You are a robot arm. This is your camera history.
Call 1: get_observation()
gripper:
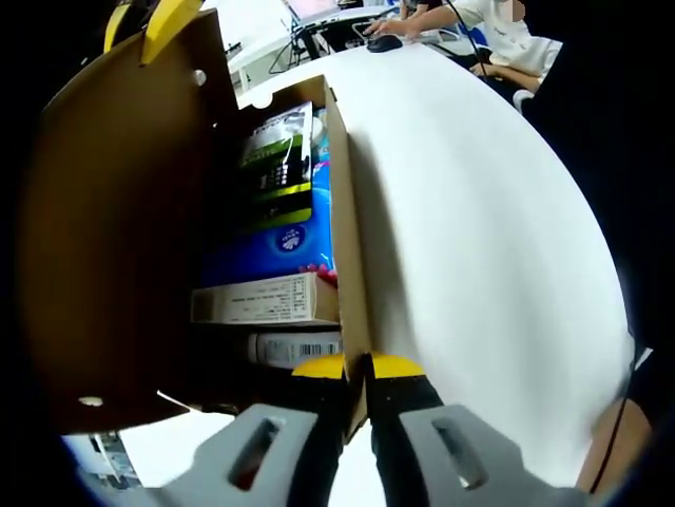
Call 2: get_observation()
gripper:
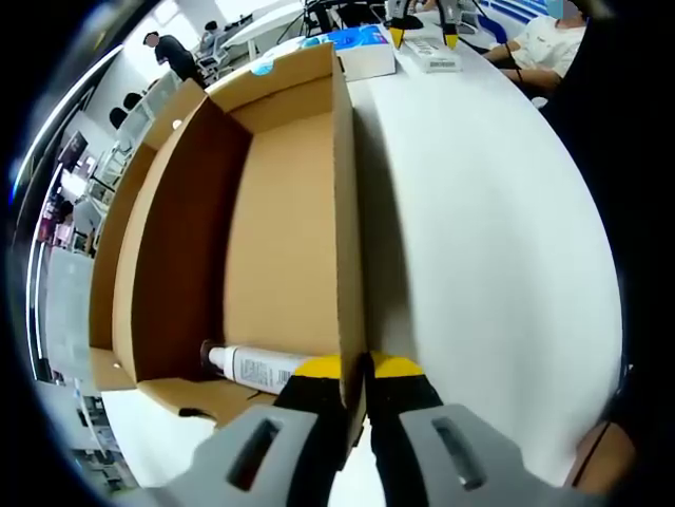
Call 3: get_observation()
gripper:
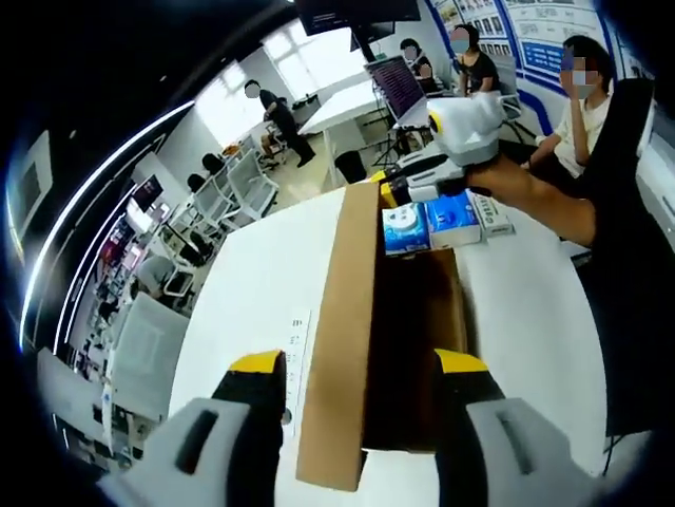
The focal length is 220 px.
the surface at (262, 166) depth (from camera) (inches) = 155.6
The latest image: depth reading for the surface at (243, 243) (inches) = 33.5
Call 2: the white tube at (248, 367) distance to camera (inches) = 5.1
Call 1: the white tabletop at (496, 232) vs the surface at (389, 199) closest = white tabletop at (496, 232)
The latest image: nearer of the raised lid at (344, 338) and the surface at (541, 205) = raised lid at (344, 338)
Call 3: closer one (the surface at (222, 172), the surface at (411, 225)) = surface at (411, 225)
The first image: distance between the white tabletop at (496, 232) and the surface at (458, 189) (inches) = 2.2
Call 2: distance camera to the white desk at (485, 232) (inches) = 6.0
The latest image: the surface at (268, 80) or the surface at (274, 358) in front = surface at (274, 358)
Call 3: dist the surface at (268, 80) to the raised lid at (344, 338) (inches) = 184.7
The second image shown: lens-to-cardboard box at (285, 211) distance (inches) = 7.6
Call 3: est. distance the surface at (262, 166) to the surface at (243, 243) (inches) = 150.3
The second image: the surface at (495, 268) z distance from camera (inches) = 5.7
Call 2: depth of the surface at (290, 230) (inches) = 7.3
